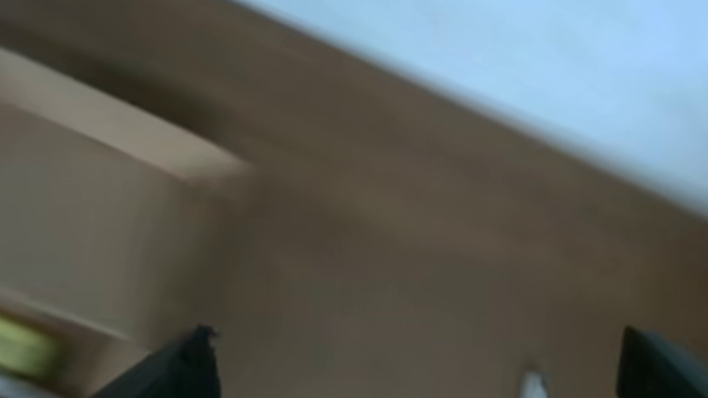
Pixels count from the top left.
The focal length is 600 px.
the container at [4, 234] side relative to gripper (left/right)	Left
jaw tips to the container at [4, 234] forward along the approach axis	22.3 cm
